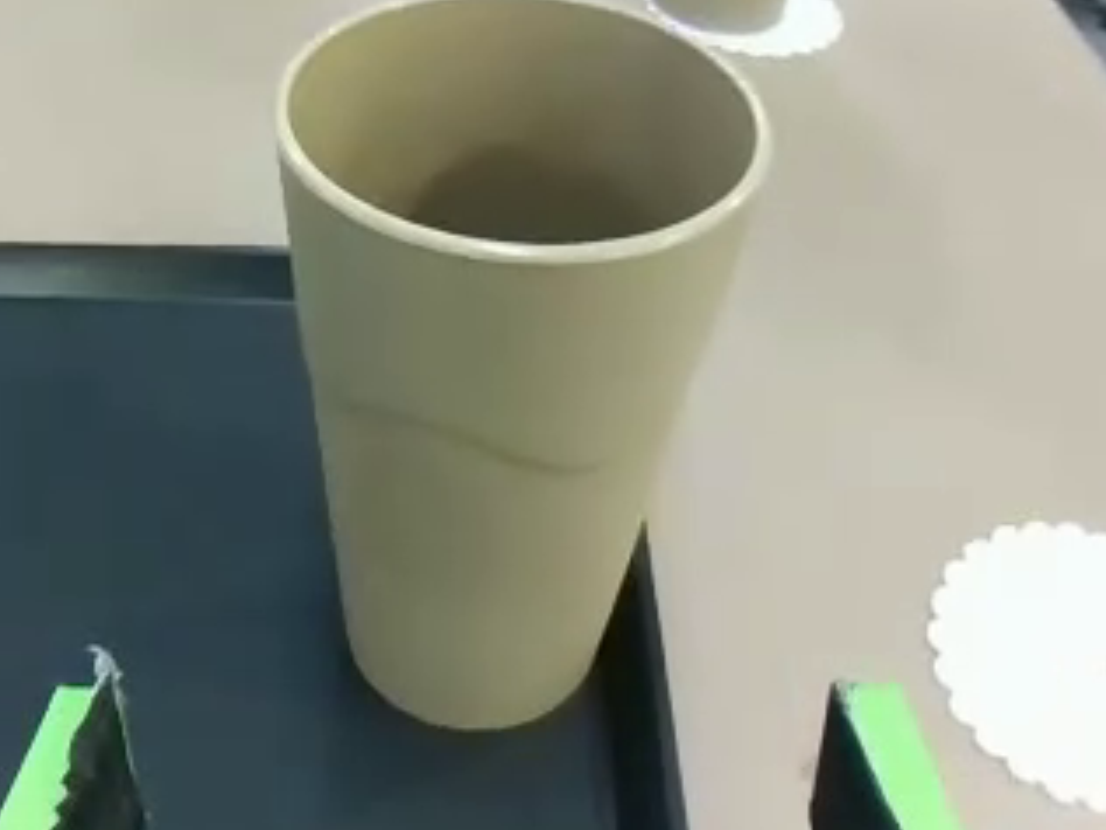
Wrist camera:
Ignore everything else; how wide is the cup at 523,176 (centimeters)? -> 7.1 cm
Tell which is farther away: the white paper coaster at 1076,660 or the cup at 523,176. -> The white paper coaster
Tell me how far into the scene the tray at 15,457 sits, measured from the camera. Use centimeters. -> 35.8 cm
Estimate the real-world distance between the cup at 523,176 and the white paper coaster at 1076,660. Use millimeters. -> 211 mm
